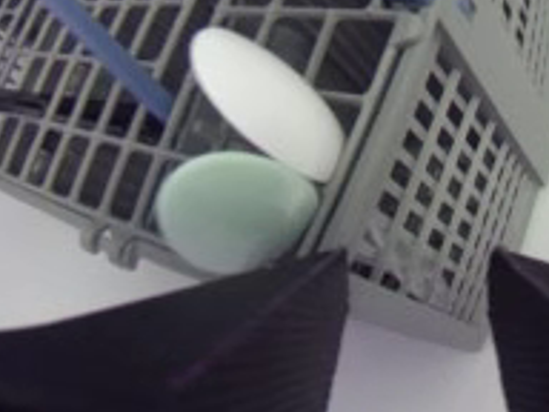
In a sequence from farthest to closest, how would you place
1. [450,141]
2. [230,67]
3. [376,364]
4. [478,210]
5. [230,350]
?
1. [376,364]
2. [478,210]
3. [450,141]
4. [230,67]
5. [230,350]

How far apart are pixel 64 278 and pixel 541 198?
0.843ft

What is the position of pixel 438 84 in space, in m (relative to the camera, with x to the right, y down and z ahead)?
(0.037, -0.027, 0.140)

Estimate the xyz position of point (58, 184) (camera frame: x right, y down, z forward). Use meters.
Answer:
(-0.061, -0.004, 0.177)

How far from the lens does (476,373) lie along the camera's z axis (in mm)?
211

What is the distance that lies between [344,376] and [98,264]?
158mm

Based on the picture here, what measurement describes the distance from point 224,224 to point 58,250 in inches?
10.76

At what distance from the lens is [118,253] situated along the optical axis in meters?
0.149

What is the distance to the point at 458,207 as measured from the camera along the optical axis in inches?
6.28

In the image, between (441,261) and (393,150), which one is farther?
(441,261)

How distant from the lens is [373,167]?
12.1cm

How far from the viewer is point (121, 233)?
15.0cm

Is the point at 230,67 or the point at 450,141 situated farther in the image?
the point at 450,141

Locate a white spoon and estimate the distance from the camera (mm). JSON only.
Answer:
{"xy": [264, 101], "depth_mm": 113}

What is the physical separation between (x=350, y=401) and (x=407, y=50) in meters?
0.152

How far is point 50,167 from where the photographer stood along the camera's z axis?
177 mm

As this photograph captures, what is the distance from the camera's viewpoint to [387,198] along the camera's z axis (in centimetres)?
13.8

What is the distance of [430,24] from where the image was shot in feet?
0.404
